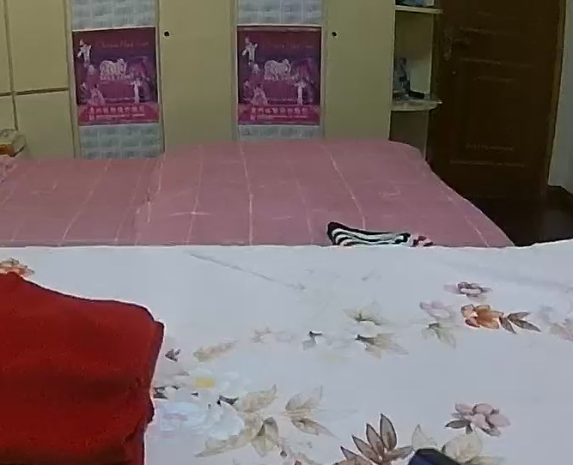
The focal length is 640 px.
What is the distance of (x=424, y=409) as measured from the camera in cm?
53.7

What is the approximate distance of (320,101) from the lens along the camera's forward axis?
2.97m

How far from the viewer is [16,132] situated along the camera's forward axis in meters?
2.79

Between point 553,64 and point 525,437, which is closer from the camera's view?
point 525,437

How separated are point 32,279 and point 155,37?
7.346 feet

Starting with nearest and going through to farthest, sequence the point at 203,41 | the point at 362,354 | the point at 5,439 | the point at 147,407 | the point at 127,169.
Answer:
the point at 5,439, the point at 147,407, the point at 362,354, the point at 127,169, the point at 203,41

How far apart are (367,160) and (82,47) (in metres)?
1.43

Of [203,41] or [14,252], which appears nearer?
[14,252]

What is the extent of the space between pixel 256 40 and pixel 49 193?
1269mm

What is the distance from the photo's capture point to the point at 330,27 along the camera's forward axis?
9.347 feet

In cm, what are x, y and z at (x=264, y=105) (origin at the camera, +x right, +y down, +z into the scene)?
(-9.6, -59.3, 294.6)

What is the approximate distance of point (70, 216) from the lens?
1.80 metres

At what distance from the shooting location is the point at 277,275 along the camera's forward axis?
30.88 inches

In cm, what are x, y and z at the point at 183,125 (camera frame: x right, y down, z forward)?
(-47.2, -50.3, 292.7)

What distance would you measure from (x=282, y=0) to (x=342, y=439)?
2.58m

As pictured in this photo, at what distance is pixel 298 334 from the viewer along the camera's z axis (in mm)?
650

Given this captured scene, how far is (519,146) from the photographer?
3.64 m

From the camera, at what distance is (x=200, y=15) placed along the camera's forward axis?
9.026 feet

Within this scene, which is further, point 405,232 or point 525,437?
point 405,232

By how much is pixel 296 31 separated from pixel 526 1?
1.48 m

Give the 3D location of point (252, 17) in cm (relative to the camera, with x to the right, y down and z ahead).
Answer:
(-13.6, -97.9, 278.6)

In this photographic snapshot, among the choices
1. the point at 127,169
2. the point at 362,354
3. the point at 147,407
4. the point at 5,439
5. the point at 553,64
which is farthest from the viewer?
the point at 553,64

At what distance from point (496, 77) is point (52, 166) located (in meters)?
2.48
